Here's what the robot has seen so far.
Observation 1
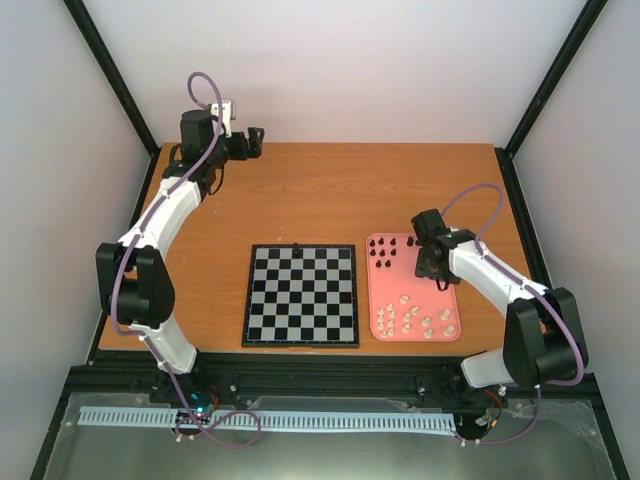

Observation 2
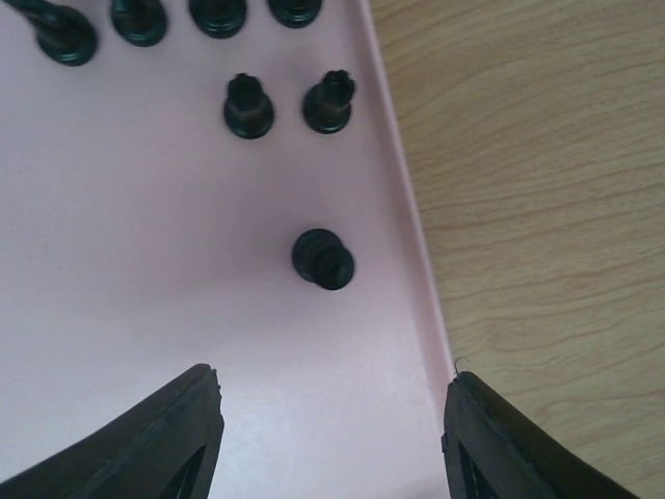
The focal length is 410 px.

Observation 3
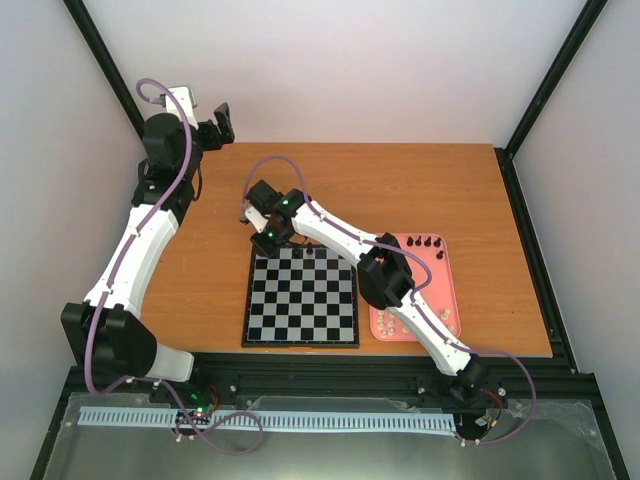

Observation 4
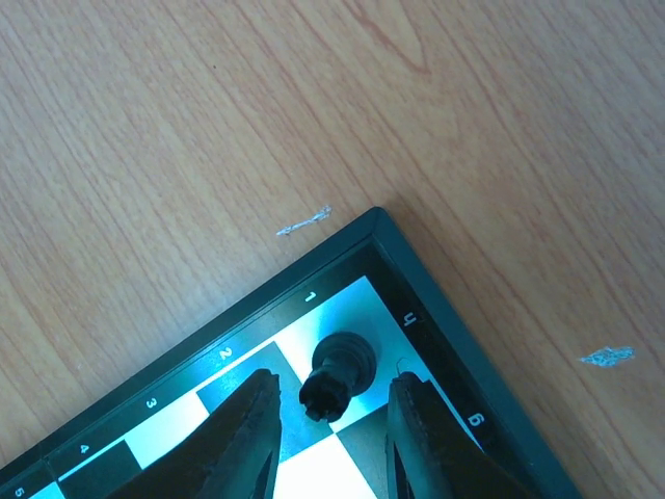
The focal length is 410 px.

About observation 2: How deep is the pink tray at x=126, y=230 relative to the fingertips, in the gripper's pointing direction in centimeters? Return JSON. {"result_cm": 5.6}
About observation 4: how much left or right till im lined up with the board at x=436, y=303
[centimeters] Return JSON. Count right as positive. {"right_cm": 2.6}
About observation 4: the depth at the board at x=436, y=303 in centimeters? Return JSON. {"result_cm": 10.8}
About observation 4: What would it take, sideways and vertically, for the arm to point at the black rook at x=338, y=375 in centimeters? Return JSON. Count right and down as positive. {"right_cm": 0.0, "down_cm": -0.7}
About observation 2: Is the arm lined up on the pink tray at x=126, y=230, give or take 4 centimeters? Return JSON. {"result": false}
